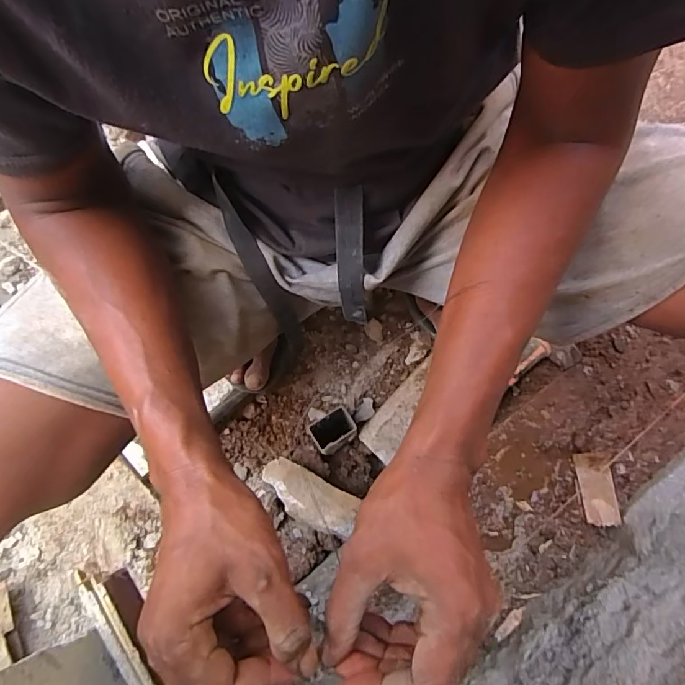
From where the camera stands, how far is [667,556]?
49.5 cm

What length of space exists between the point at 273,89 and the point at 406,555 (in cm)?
25.6

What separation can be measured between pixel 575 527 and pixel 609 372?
22.3 cm

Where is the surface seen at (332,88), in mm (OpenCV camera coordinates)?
(-5, -131, 243)

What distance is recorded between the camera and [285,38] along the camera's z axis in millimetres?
221

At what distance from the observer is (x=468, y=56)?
0.261m

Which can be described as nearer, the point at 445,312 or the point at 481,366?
the point at 481,366

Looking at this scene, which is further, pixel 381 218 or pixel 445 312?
pixel 381 218

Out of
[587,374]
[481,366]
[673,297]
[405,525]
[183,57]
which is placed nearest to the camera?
[183,57]

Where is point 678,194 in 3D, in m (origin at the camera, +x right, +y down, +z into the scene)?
(0.248, -0.109, 0.347)

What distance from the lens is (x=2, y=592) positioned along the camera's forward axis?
1.914 ft

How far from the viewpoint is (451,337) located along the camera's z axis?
319 millimetres

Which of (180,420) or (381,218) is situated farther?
(381,218)

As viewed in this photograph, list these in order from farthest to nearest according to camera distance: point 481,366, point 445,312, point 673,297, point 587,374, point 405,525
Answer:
point 587,374 > point 673,297 > point 445,312 > point 481,366 > point 405,525

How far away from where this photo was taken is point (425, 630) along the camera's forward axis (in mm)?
241

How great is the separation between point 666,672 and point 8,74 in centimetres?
57.1

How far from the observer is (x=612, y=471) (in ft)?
2.084

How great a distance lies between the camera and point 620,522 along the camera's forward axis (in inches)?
23.73

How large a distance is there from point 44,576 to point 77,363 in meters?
0.415

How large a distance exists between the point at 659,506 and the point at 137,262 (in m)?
0.620

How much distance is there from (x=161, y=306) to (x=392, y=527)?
8.89 inches

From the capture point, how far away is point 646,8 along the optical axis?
0.732ft

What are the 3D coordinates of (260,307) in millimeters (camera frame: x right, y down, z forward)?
(-83, -35, 476)
